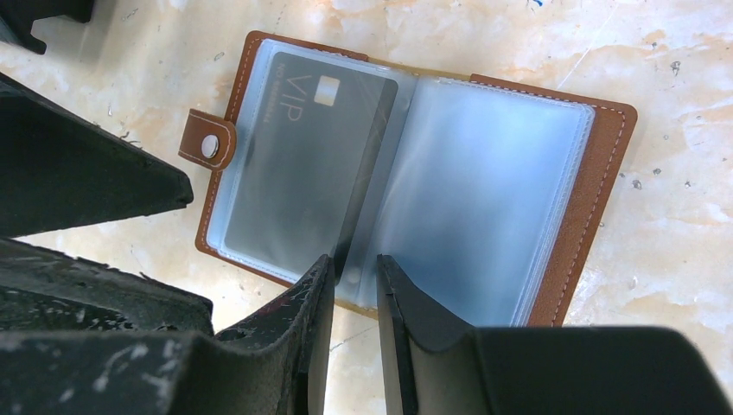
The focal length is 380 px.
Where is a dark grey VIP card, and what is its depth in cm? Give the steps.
Pixel: (327, 103)
Opposite edges: (279, 266), (337, 66)
Span in pixels = √((337 - 279)² + (266 - 66)²) = 208 px
Real span ≈ 8.5 cm
Depth = focal length · real span / span in pixels = 380 · 8.5 / 208 = 15.5 cm
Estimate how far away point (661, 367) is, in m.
0.03
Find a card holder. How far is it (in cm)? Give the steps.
Pixel: (398, 162)
Opposite edges: (181, 146), (594, 229)
Span in pixels = √((594 - 181)² + (229 - 146)²) = 421 px
Real span ≈ 16.7 cm
Depth = focal length · real span / span in pixels = 380 · 16.7 / 421 = 15.1 cm
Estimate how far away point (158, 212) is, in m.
0.14
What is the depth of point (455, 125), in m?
0.14
